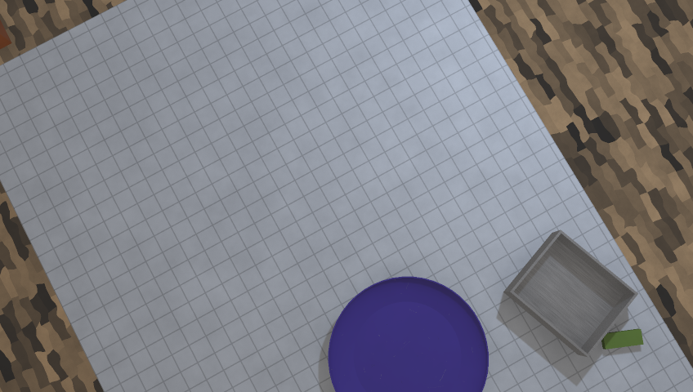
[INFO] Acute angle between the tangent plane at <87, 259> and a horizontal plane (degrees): 0°
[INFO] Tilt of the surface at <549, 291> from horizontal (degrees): 0°
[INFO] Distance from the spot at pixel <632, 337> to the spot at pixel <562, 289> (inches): 5 inches
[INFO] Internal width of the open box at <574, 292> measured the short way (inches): 5 inches
